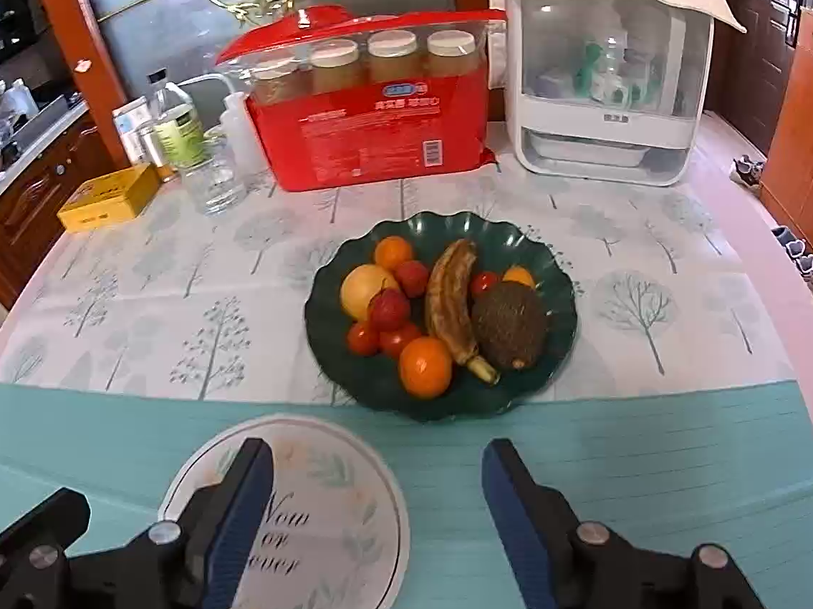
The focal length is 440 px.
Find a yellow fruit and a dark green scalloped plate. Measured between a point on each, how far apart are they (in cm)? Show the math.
Yellow fruit: pixel (365, 280), depth ~ 37.1 cm
Dark green scalloped plate: pixel (369, 381), depth ~ 34.8 cm
Offset across the image ~ 8.3 cm
Depth offset = 37.1 - 34.8 = 2.3 cm
Total distance = sqrt(offset across the image**2 + depth offset**2) = sqrt(8.3**2 + 2.3**2) = 8.6 cm
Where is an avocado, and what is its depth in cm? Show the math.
Location: (508, 315)
Edge pixels: (500, 282), (522, 369)
Span in pixels = sqrt((522 - 500)**2 + (369 - 282)**2) = 90 px
True span ~ 7.0 cm
Depth = focal length * true span / span in pixels = 440 * 7.0 / 90 = 34.2 cm
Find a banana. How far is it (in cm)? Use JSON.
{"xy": [445, 309], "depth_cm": 34.9}
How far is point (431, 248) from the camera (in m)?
0.44
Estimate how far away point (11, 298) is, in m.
1.07
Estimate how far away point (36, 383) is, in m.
0.42
